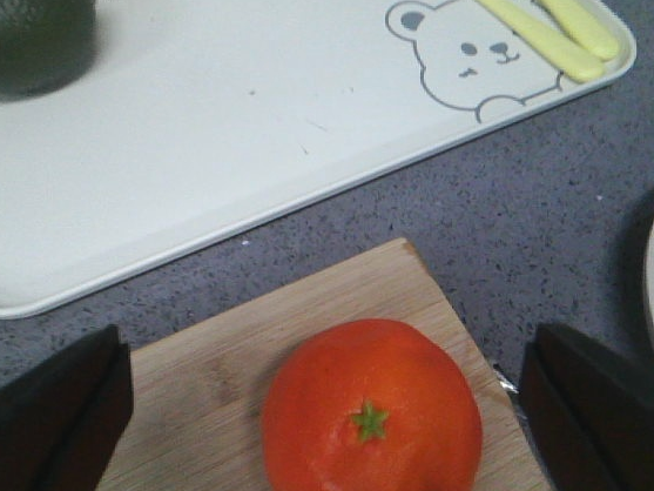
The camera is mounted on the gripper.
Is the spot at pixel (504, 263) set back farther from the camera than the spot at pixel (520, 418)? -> Yes.
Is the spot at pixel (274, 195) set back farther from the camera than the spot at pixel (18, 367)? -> Yes.
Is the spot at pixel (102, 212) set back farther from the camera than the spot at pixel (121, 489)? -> Yes.
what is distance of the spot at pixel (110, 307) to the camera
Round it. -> Roughly 25 centimetres.
